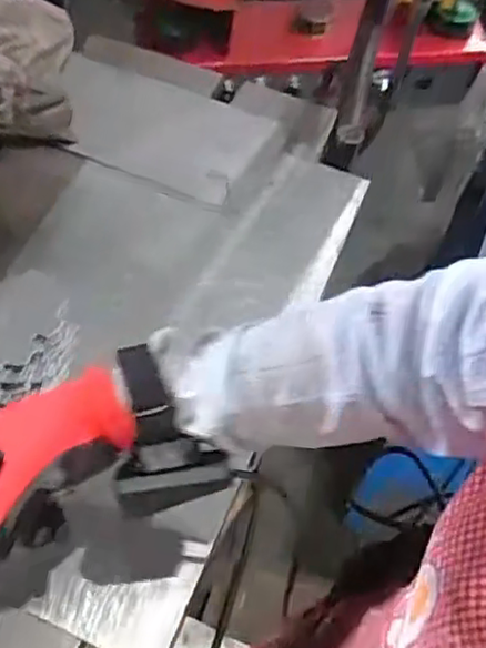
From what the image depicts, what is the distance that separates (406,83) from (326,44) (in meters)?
0.174

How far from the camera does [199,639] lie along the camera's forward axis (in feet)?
4.297

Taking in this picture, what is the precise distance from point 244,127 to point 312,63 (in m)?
0.586

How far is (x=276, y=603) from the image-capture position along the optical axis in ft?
4.450

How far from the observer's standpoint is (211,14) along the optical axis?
48.36 inches

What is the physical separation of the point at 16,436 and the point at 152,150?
1.355ft

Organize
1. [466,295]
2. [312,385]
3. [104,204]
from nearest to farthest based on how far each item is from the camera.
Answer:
[466,295], [312,385], [104,204]

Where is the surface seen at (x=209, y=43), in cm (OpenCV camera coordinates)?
(-6.3, -45.8, 128.9)

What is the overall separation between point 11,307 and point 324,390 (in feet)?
0.981

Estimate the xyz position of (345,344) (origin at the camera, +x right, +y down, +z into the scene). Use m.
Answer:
(0.053, 0.012, 0.430)

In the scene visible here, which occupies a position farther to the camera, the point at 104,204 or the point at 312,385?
the point at 104,204

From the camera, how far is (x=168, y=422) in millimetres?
448

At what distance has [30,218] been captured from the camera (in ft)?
2.280

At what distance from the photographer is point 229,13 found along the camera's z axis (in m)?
1.222

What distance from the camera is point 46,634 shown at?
497 millimetres

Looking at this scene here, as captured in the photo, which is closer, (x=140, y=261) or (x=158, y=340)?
(x=158, y=340)

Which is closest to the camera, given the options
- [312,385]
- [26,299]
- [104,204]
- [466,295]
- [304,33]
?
[466,295]

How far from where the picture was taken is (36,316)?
62.0cm

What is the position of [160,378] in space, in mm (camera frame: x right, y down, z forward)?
(-51, 33, 453)

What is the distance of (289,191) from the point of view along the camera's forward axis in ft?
2.584

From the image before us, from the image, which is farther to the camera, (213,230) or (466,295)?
(213,230)

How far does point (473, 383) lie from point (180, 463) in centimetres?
16.3

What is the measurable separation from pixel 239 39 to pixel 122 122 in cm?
57.7
